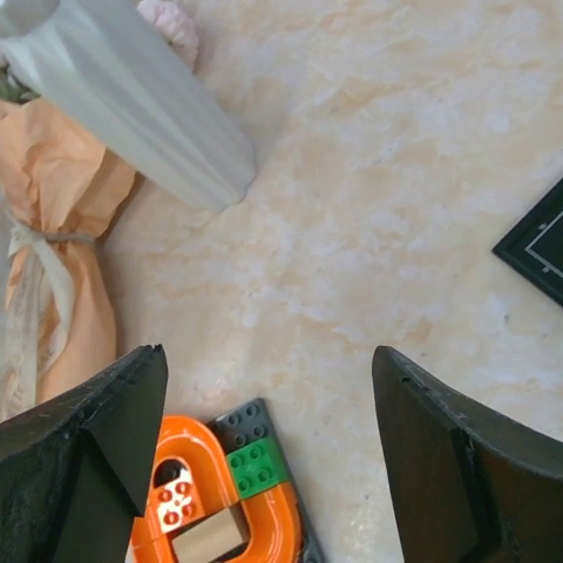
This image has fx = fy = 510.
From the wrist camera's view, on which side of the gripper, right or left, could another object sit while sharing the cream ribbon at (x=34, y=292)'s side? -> left
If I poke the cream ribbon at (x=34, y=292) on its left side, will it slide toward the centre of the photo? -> yes
